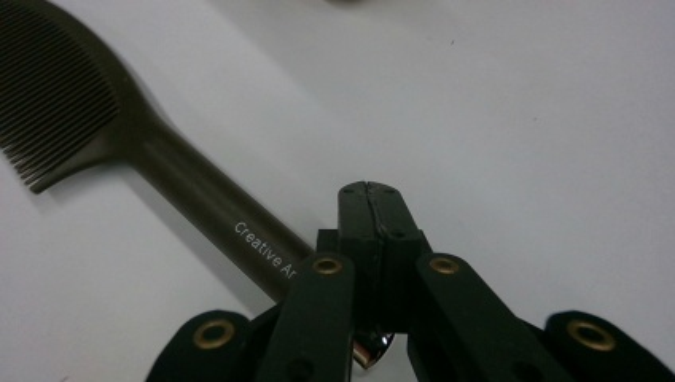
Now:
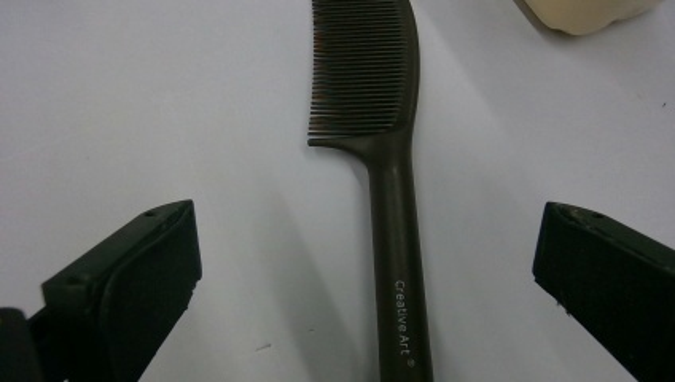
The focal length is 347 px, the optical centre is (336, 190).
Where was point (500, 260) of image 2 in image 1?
[320, 219]
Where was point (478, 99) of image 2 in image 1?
[270, 64]
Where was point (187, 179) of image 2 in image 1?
out of view
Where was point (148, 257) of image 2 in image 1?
on the gripper
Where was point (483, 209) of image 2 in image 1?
[291, 169]
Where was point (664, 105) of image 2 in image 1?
[454, 43]
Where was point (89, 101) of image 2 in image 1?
out of view
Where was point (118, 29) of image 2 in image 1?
out of view
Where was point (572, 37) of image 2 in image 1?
[358, 1]
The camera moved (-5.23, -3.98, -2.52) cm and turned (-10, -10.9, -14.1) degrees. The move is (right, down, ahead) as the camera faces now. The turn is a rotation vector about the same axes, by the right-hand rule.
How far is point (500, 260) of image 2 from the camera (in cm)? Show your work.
Match in image 1: (320, 219)
Lens distortion: small
Without the rotation = (320, 219) rotated by (10, 10.9, 14.1) degrees = (387, 162)
Disparity in x = 387 - 500 = -113 px
Pixels from centre = 387 - 336 = 51 px
Depth = (focal length * move right - pixels from centre * move ahead) / disparity = (347 * (-5.23) - 51 * (-2.52)) / (-113) = (-1814.81 - (-128.52)) / (-113) = -1686.29 / (-113) = 14.9 cm
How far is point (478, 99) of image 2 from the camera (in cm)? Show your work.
Match in image 1: (270, 64)
Lens distortion: small
Without the rotation = (270, 64) rotated by (10, 10.9, 14.1) degrees = (376, -13)
Disparity in y = -13 - 99 = -112 px
Pixels from centre = -13 - 190 = -203 px
Depth = (focal length * move down - pixels from centre * move ahead) / disparity = (347 * (-3.98) - (-203) * (-2.52)) / (-112) = (-1381.06 - 511.56) / (-112) = -1892.62 / (-112) = 16.9 cm
